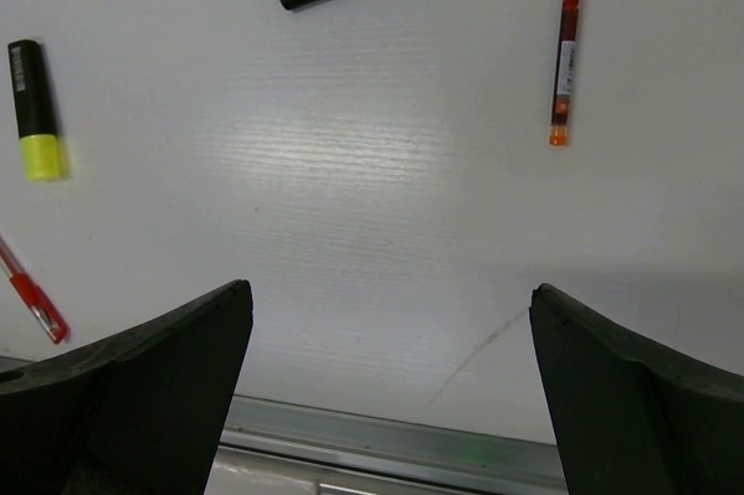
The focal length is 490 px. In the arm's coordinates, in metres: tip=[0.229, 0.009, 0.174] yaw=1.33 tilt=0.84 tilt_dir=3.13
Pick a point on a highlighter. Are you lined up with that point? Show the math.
Highlighter: pixel (37, 123)
Going straight down, the gripper lands at: (465, 245)
Gap right in the image ≈ -0.320 m
Gap up in the image ≈ 0.086 m
Image right, in the arm's axes = (cos(yaw), sin(yaw)) = (cos(1.33), sin(1.33)) = (0.238, 0.971)
Image up, in the arm's axes = (-sin(yaw), cos(yaw)) = (-0.971, 0.238)
Move = gap right × image right + gap up × image up = -0.320 × (0.238, 0.971) + 0.086 × (-0.971, 0.238) = (-0.160, -0.290) m
Target = tip + move = (0.229, 0.009) + (-0.160, -0.290) = (0.069, -0.281) m
Distance to move = √((-0.160)² + (-0.290)²) = 0.331 m
Lined up (within 0.02 m)? 0.331 ≥ 0.02, so no
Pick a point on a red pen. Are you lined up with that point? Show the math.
Red pen: pixel (34, 297)
Going straight down, the gripper lands at: (465, 245)
Gap right in the image ≈ -0.347 m
Gap up in the image ≈ -0.049 m
Image right, in the arm's axes = (cos(yaw), sin(yaw)) = (cos(1.33), sin(1.33)) = (0.238, 0.971)
Image up, in the arm's axes = (-sin(yaw), cos(yaw)) = (-0.971, 0.238)
Move = gap right × image right + gap up × image up = -0.347 × (0.238, 0.971) + (-0.049) × (-0.971, 0.238) = (-0.035, -0.349) m
Target = tip + move = (0.229, 0.009) + (-0.035, -0.349) = (0.194, -0.340) m
Distance to move = √((-0.035)² + (-0.349)²) = 0.351 m
Lined up (within 0.02 m)? 0.351 ≥ 0.02, so no
